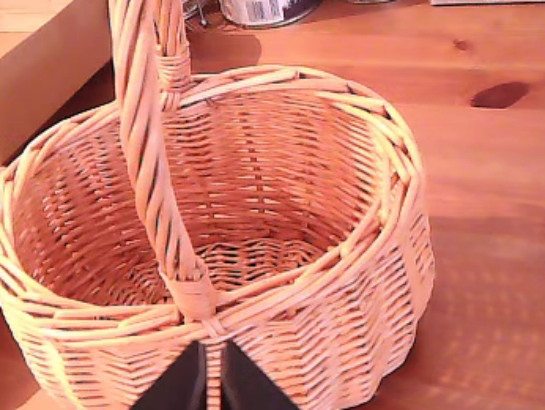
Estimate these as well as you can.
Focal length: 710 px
Let me know the depth of the spot at pixel (413, 237).
1) 302 mm
2) 152 mm
1) 302 mm
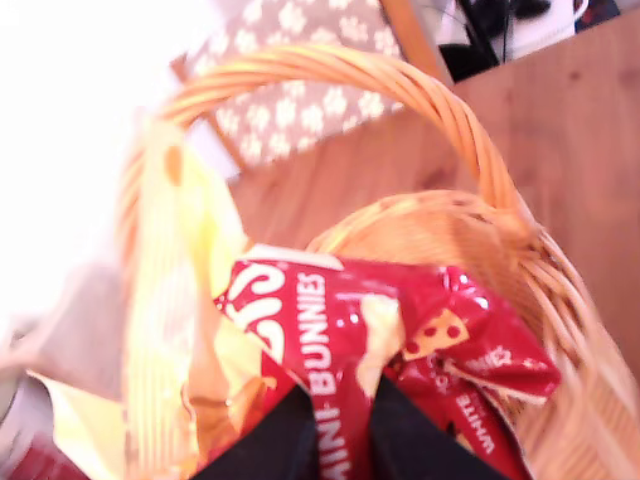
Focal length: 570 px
Let me know the depth of the spot at pixel (247, 146).
1) 1357 mm
2) 789 mm
2) 789 mm
